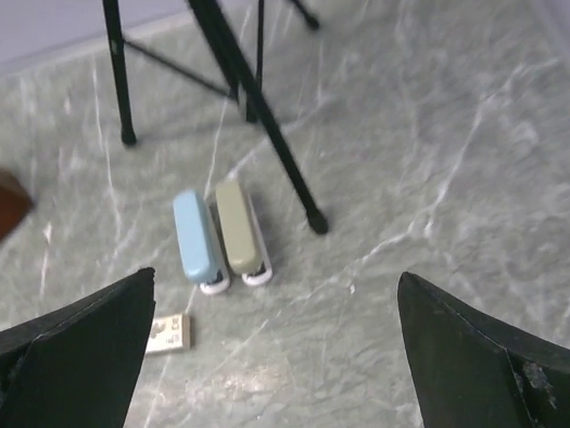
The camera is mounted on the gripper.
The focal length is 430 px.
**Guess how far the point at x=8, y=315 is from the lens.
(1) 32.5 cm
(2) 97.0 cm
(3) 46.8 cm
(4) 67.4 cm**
3

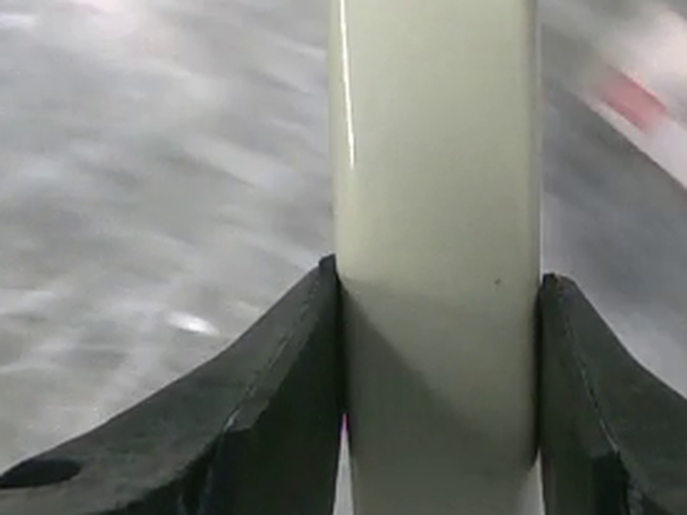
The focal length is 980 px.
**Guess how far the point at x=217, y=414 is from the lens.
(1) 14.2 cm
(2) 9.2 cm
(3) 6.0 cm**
2

